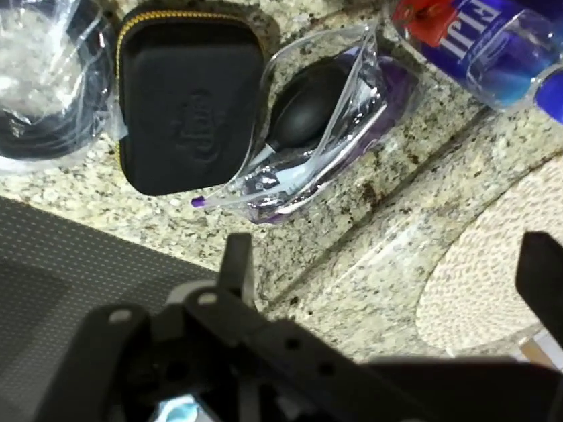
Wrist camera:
Q1. In this image, which is closer: the speckled stone counter @ (300, 247) or the point at (323, 362)?
A1. the point at (323, 362)

Q2. For this image, determine the depth of the black zip case @ (190, 106).
A2. 0.347 m

Q3. is the camera less than 0.21 m away from the point at (476, 252)
A3. no

Q4. I need to know if the point at (464, 54) is closer than 0.64 m to the camera.
A4. yes

Q5. Of the point at (527, 402) and the point at (536, 130), which one is farther from the camera?
A5. the point at (536, 130)

Q6. Estimate, in the real 3D scene, the distance from the black zip case @ (190, 106) to the point at (464, 54).
A6. 0.193 m

Q7. Guess how far the point at (485, 188) is from the lens.
A7. 0.437 m

Q8. Please estimate how far the speckled stone counter @ (300, 247) lies from the point at (536, 130).
A8. 0.246 m

